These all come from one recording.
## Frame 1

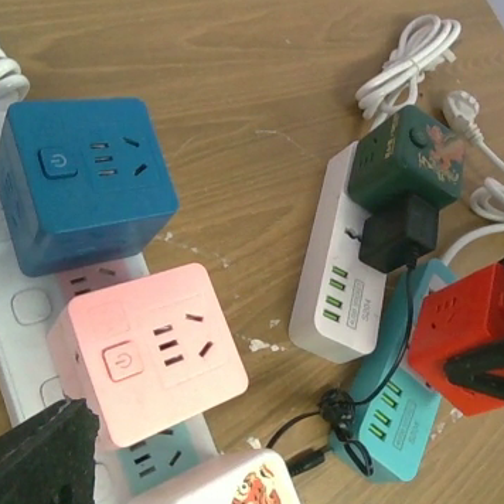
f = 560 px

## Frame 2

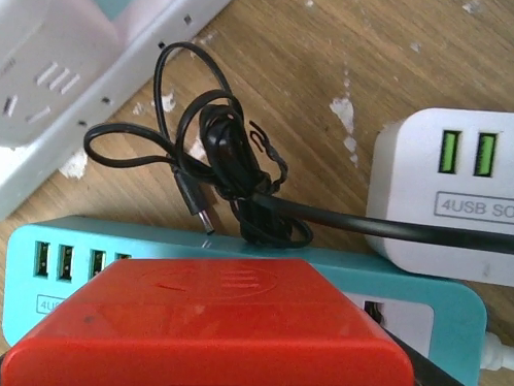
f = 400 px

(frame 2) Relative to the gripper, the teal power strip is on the left.
